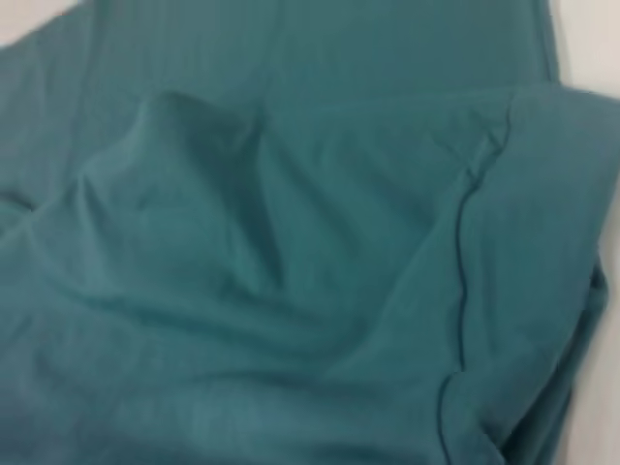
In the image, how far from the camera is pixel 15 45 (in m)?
0.583

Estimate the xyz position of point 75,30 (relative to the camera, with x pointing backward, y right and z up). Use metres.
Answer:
(-0.525, -0.213, 0.180)

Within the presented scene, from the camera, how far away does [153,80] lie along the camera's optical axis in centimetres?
43.3

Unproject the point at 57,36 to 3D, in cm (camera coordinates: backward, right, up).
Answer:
(-54.0, -23.5, 18.0)

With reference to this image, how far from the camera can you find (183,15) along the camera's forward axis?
0.442 meters

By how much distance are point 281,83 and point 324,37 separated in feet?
0.127

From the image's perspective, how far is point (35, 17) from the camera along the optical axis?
58.2 centimetres

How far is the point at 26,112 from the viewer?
0.518m

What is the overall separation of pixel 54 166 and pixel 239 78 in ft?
0.583

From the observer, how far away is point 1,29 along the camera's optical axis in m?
0.619

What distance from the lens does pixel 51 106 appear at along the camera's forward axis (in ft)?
1.635

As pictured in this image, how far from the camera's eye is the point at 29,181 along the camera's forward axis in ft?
1.547

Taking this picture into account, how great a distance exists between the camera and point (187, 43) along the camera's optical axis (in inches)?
16.81

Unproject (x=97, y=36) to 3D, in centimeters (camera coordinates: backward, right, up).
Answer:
(-49.9, -18.4, 16.7)
